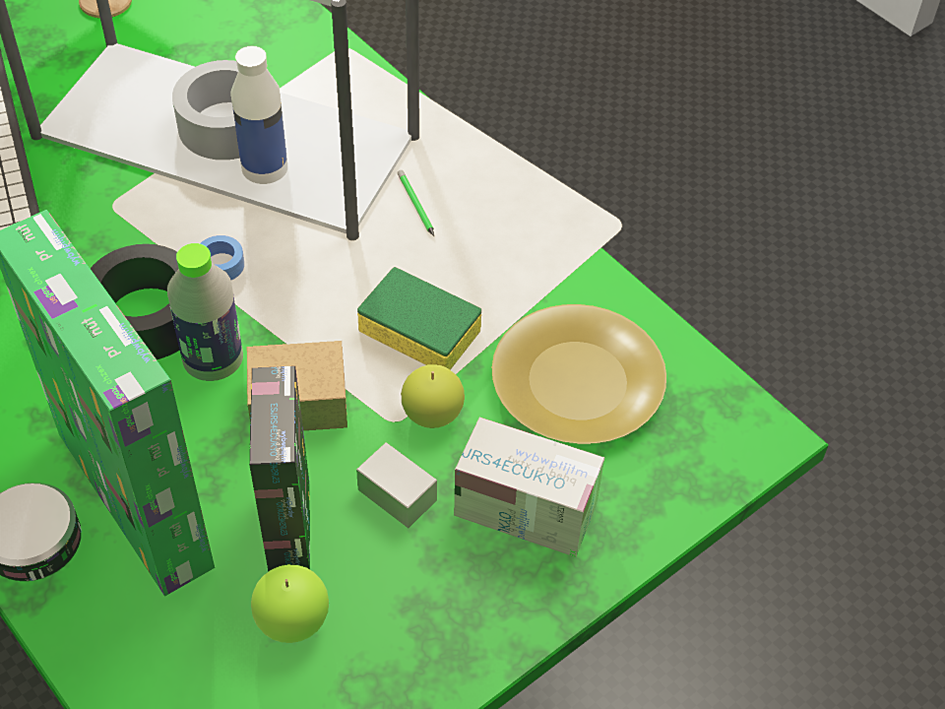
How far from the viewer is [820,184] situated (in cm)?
245.5

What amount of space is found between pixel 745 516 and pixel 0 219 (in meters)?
0.814

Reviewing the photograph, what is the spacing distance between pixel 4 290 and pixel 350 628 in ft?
1.726

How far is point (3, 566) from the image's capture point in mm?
1246

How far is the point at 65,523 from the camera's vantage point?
4.146 feet

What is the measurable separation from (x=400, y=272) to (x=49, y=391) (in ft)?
1.199

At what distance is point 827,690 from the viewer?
6.192 ft

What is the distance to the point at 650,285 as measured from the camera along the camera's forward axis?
2308 mm

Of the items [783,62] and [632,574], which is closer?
[632,574]

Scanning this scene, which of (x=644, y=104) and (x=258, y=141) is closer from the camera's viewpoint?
(x=258, y=141)

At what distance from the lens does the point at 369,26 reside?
2680mm

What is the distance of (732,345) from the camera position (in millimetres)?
2237

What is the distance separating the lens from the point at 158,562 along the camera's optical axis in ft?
3.996

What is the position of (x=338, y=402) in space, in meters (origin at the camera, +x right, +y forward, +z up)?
(-0.124, 1.340, -0.044)

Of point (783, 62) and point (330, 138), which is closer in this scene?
point (330, 138)

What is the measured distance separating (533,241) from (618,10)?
132.6cm

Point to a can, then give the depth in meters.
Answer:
(36, 531), 1.258 meters

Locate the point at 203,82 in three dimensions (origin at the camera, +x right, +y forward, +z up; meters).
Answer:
(-0.297, 1.600, 0.300)

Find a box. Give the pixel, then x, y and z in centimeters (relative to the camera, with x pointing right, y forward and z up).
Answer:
(527, 486), at (4.7, 124.7, -11.4)
